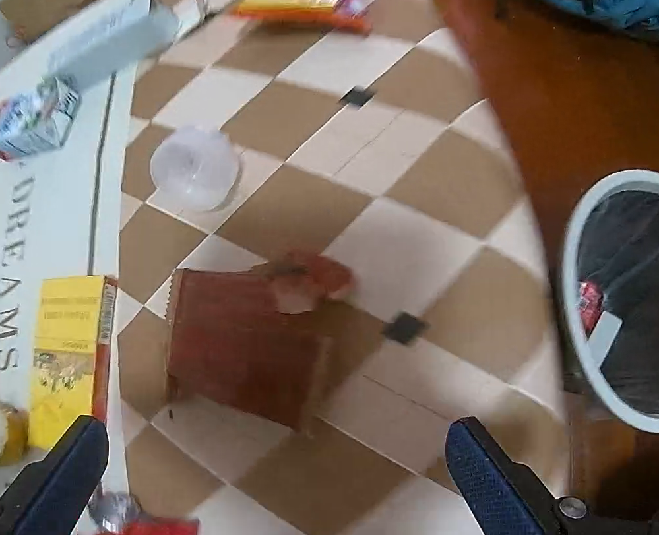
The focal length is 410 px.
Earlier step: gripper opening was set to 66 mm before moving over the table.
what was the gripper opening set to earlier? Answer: It was set to 66 mm.
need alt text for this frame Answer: A gripper over a table with a brown and white diamond pattern, scattered with packaging.
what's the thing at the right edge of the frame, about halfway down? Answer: a bin with a dark liner
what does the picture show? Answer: A gripper's two dark fingers point at a patterned tabletop holding a reddish-brown packet, a translucent cup and a yellow box, with a lined bin off to the right.
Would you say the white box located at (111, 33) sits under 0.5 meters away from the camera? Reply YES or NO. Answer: YES
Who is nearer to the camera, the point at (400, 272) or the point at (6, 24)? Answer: the point at (400, 272)
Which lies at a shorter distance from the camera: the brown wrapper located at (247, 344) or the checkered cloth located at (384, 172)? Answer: the brown wrapper
